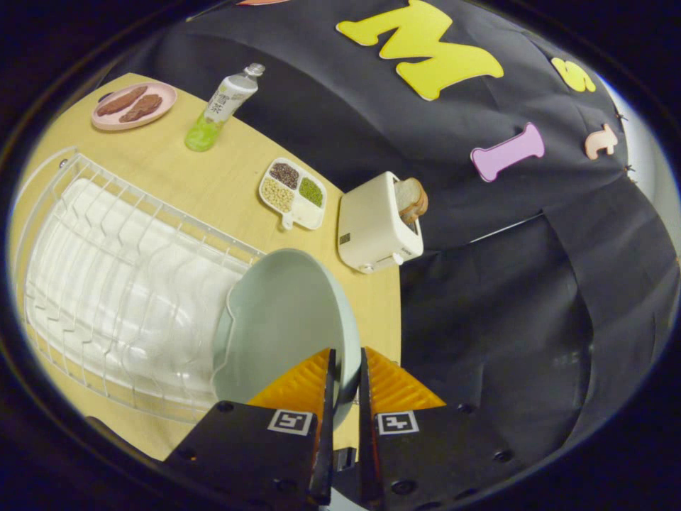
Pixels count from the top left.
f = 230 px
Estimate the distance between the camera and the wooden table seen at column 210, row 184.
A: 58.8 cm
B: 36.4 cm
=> B: 36.4 cm
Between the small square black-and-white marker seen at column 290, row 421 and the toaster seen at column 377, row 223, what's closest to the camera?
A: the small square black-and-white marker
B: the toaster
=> A: the small square black-and-white marker
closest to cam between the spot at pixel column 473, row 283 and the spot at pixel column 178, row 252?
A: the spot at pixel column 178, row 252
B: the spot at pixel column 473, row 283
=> A: the spot at pixel column 178, row 252
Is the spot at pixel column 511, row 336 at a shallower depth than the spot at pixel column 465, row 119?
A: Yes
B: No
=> B: No
